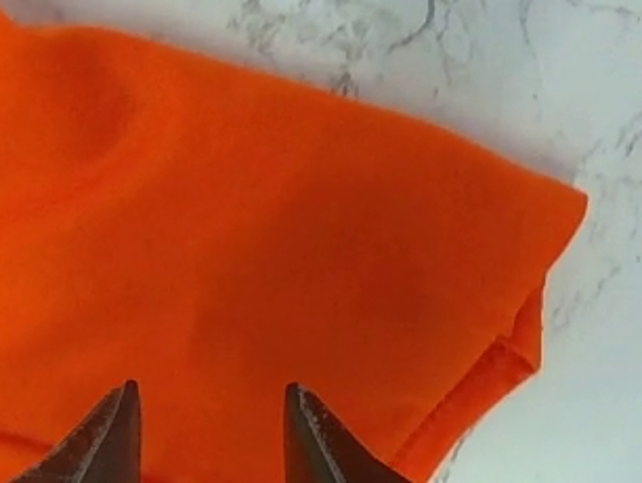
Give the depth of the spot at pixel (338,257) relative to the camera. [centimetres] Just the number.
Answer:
17.2
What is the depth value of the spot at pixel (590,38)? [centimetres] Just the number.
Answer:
17.5
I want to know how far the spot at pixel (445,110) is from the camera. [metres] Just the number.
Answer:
0.175
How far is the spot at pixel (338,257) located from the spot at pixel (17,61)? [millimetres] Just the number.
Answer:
74
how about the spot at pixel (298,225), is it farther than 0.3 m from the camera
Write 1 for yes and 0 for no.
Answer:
0
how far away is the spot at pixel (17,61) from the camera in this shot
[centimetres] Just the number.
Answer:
15.0
